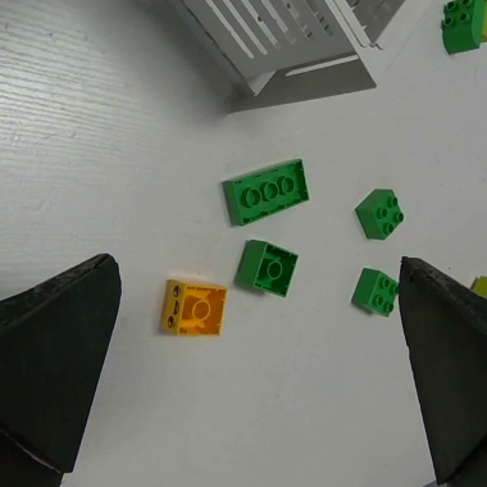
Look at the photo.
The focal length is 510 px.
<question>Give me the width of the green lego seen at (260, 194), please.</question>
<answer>It measures about 0.031 m.</answer>
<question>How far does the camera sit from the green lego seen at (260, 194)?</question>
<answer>I'd estimate 0.350 m.</answer>
